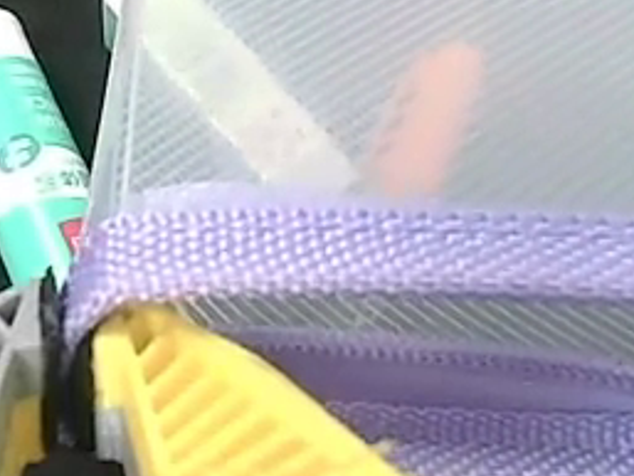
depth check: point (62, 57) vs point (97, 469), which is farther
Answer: point (62, 57)
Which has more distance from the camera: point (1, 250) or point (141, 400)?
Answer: point (1, 250)
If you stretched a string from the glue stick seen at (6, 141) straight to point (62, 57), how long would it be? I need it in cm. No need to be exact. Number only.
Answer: 4
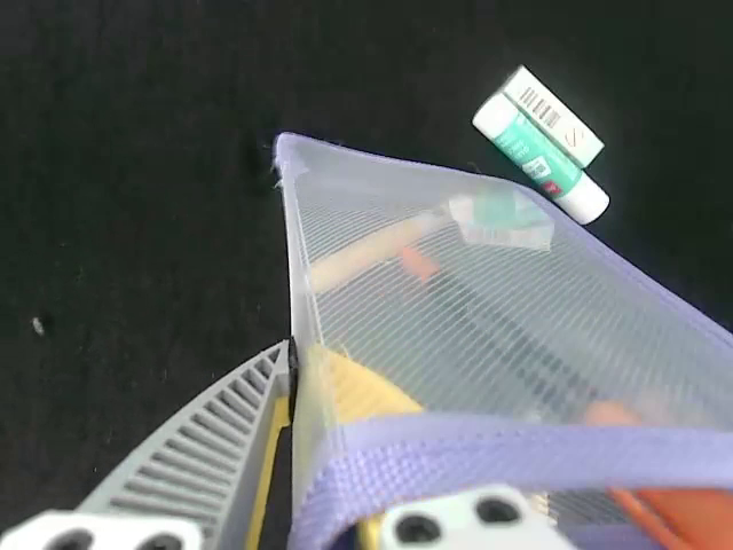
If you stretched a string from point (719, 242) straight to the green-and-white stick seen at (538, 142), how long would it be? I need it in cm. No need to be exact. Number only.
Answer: 12
